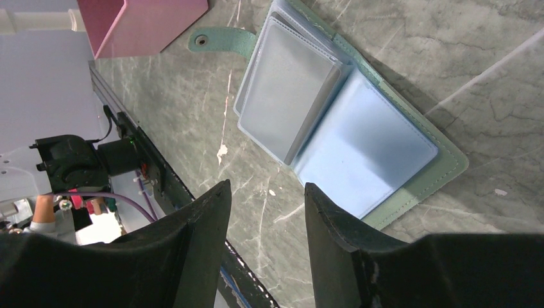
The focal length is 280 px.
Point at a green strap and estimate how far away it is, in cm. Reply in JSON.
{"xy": [214, 38], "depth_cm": 21.3}
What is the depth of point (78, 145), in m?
0.446
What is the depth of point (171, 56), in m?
0.336
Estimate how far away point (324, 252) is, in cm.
8.0
